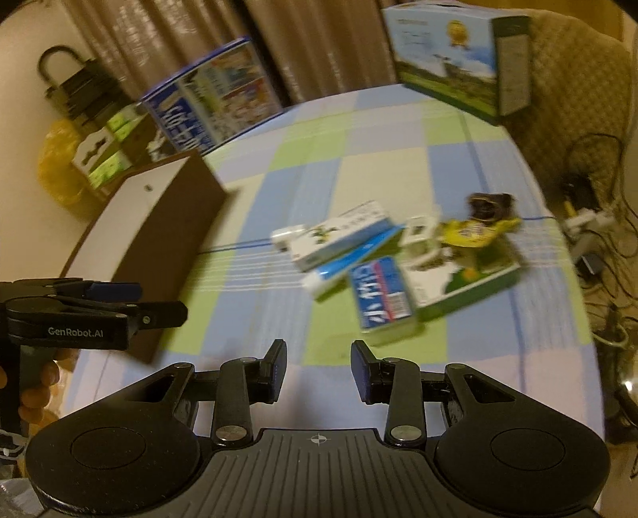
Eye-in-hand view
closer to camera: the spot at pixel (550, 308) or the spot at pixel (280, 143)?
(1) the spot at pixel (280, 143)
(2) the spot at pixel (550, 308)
(2) the spot at pixel (550, 308)
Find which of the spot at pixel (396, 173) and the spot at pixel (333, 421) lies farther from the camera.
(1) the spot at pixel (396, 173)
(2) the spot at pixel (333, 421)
(1) the spot at pixel (396, 173)
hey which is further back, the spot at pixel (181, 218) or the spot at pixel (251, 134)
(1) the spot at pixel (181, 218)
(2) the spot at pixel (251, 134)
(2) the spot at pixel (251, 134)
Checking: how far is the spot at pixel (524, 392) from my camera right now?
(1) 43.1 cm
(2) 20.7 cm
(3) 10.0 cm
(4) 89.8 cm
(2) 20.7 cm
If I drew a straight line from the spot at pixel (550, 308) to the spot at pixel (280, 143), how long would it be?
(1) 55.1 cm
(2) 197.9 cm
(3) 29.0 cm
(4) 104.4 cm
(1) 55.1 cm
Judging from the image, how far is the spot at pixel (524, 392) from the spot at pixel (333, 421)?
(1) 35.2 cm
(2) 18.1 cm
(2) 18.1 cm
